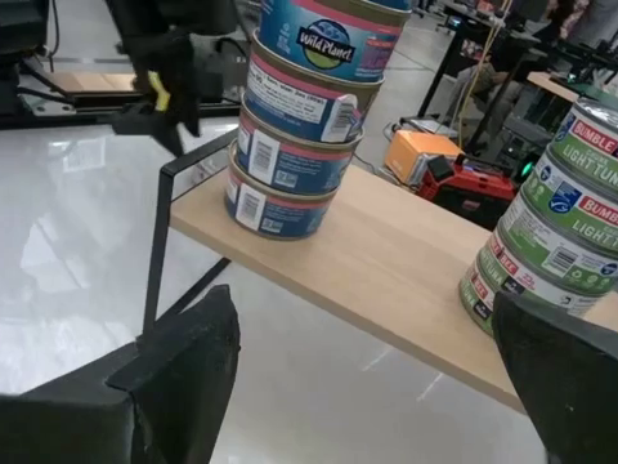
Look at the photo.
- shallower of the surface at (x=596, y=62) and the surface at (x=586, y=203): The surface at (x=586, y=203)
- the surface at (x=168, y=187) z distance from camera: 29cm
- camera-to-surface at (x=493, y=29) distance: 247cm
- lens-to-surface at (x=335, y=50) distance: 23cm
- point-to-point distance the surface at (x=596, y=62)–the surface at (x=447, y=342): 289cm
